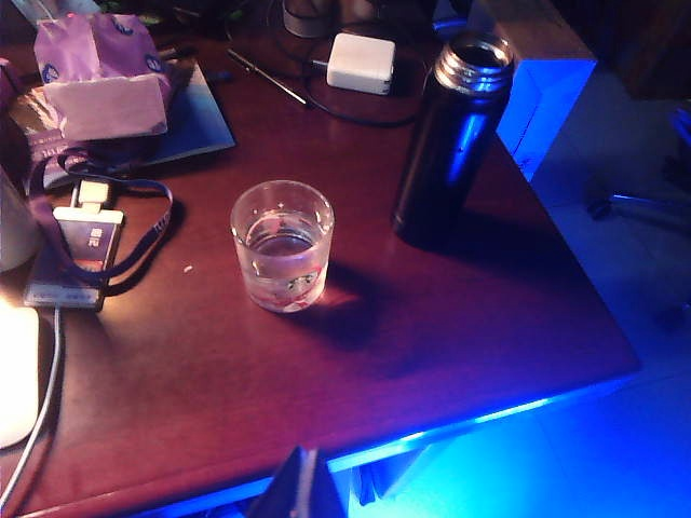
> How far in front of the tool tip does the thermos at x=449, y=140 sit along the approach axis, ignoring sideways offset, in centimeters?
Roughly 31.2 centimeters.
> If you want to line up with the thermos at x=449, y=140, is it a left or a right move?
I'm going with right.
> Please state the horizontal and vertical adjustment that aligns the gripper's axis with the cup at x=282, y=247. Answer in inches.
The gripper should go 2.3 inches to the left and 4.7 inches down.
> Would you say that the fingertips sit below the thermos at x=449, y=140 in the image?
Yes.
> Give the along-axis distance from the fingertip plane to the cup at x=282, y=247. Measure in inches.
12.5 inches forward.
